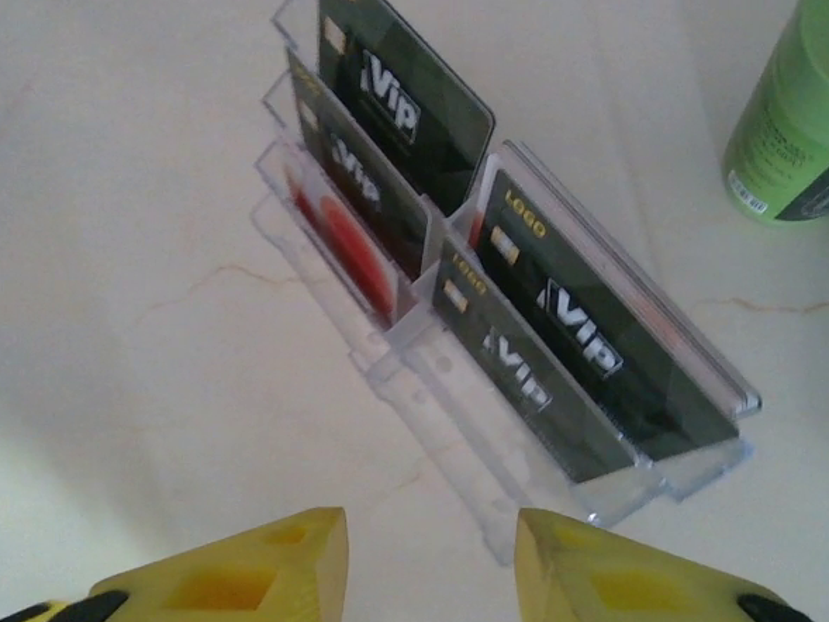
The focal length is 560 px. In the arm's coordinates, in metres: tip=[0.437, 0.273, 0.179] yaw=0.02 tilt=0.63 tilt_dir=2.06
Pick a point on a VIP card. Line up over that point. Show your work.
VIP card: pixel (377, 192)
Where the gripper would land: (542, 441)
Offset right in the image ≈ -0.047 m
Offset up in the image ≈ 0.093 m
Image right, in the arm's axes = (cos(yaw), sin(yaw)) = (cos(0.02), sin(0.02)) = (1.000, 0.020)
Image up, in the arm's axes = (-sin(yaw), cos(yaw)) = (-0.020, 1.000)
Move = offset right × image right + offset up × image up = -0.047 × (1.000, 0.020) + 0.093 × (-0.020, 1.000) = (-0.049, 0.092) m
Target = tip + move = (0.437, 0.273) + (-0.049, 0.092) = (0.388, 0.365) m
Distance to move = √((-0.049)² + 0.092²) = 0.104 m
Already lined up (within 0.02 m)? 0.104 ≥ 0.02, so no
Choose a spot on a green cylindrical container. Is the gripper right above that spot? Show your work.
Green cylindrical container: pixel (800, 156)
Where the gripper would land: (542, 441)
Offset right in the image ≈ 0.083 m
Offset up in the image ≈ 0.091 m
Image right, in the arm's axes = (cos(yaw), sin(yaw)) = (cos(0.02), sin(0.02)) = (1.000, 0.020)
Image up, in the arm's axes = (-sin(yaw), cos(yaw)) = (-0.020, 1.000)
Move = offset right × image right + offset up × image up = 0.083 × (1.000, 0.020) + 0.091 × (-0.020, 1.000) = (0.081, 0.093) m
Target = tip + move = (0.437, 0.273) + (0.081, 0.093) = (0.518, 0.366) m
Distance to move = √(0.081² + 0.093²) = 0.123 m
Lined up (within 0.02 m)? 0.123 ≥ 0.02, so no
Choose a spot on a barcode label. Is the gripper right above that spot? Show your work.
Barcode label: pixel (743, 194)
Where the gripper would land: (542, 441)
Offset right in the image ≈ 0.080 m
Offset up in the image ≈ 0.097 m
Image right, in the arm's axes = (cos(yaw), sin(yaw)) = (cos(0.02), sin(0.02)) = (1.000, 0.020)
Image up, in the arm's axes = (-sin(yaw), cos(yaw)) = (-0.020, 1.000)
Move = offset right × image right + offset up × image up = 0.080 × (1.000, 0.020) + 0.097 × (-0.020, 1.000) = (0.078, 0.099) m
Target = tip + move = (0.437, 0.273) + (0.078, 0.099) = (0.515, 0.372) m
Distance to move = √(0.078² + 0.099²) = 0.126 m
Lined up (within 0.02 m)? 0.126 ≥ 0.02, so no
